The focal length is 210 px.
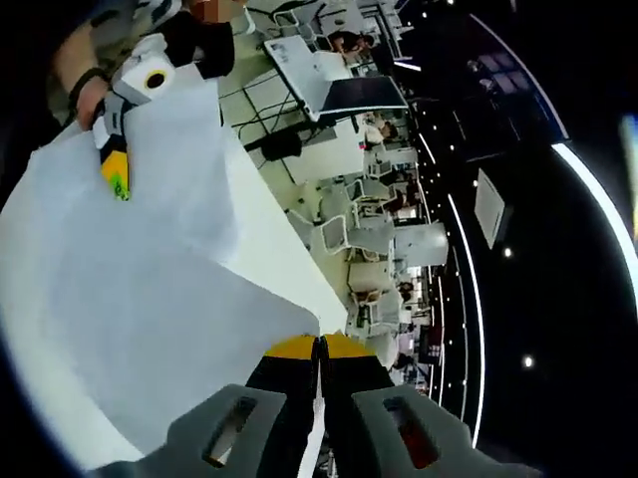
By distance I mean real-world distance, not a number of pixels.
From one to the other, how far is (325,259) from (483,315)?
126.47 inches

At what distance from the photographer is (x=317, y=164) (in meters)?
1.96

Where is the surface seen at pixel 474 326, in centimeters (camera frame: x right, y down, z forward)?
(348.4, 190.2, 348.7)

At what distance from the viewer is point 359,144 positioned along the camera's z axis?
187.0 centimetres

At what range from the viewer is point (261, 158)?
1.70 meters

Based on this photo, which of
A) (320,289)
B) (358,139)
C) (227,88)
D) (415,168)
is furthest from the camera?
(415,168)

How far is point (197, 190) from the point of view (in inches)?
6.80

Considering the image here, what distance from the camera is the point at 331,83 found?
2.024 feet

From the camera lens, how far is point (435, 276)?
4.48 m

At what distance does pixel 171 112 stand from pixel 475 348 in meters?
5.39

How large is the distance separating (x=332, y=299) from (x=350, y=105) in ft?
2.40

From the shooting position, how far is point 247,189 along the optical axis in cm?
45.5

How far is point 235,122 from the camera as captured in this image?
4.742ft

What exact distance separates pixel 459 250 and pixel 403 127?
3.43 m

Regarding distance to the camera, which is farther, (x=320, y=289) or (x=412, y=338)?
(x=412, y=338)

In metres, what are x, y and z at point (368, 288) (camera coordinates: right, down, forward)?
(0.870, 0.824, 3.583)

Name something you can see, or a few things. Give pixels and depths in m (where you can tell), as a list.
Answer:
- white table [279,260]: 0.550 m
- papers [139,298]

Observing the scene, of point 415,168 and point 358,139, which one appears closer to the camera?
point 358,139
